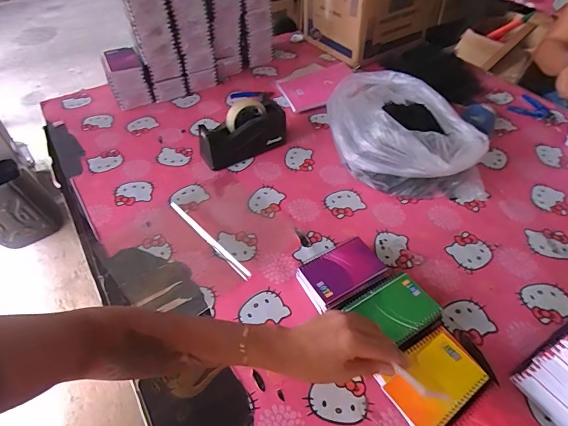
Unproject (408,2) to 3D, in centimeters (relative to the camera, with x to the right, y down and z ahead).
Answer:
(40.0, -67.5, 117.7)

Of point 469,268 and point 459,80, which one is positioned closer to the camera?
point 469,268

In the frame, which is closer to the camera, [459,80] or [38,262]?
[459,80]

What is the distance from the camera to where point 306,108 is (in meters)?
1.05

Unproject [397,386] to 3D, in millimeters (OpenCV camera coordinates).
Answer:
(157, 240, 508)

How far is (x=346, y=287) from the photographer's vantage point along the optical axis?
0.61 m

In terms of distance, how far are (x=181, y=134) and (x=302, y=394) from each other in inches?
28.28

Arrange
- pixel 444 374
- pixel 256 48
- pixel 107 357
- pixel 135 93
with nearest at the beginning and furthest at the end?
pixel 107 357 < pixel 444 374 < pixel 135 93 < pixel 256 48

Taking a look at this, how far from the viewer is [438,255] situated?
705mm

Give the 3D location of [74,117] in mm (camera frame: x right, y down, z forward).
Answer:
(-619, -283, 1085)

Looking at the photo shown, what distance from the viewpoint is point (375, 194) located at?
0.81 meters

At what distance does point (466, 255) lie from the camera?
0.70 m

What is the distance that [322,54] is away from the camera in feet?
4.23

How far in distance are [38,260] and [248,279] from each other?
5.440 feet

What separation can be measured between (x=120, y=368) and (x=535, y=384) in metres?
0.54

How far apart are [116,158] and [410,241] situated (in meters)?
0.71

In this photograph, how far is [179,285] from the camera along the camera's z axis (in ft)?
2.17

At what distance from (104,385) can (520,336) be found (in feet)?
4.78

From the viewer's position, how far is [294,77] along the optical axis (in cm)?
119.5

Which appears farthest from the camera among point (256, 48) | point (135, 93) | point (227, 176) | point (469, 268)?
point (256, 48)

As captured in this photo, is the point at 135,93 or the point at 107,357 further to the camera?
the point at 135,93

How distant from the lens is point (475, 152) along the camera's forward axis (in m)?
0.75

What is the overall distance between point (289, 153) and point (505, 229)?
50.3 centimetres
